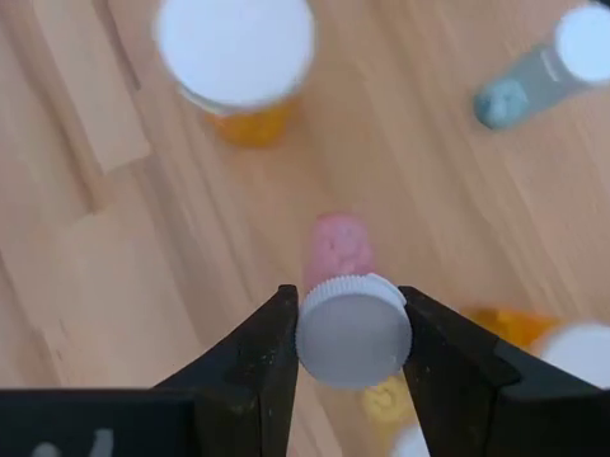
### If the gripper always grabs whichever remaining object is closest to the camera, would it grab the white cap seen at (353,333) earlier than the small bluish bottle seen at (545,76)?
yes

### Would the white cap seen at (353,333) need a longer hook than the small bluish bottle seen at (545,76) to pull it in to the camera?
no

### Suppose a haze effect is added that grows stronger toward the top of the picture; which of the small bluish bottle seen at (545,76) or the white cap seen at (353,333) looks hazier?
the small bluish bottle

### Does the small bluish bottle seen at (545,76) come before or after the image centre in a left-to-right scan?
after

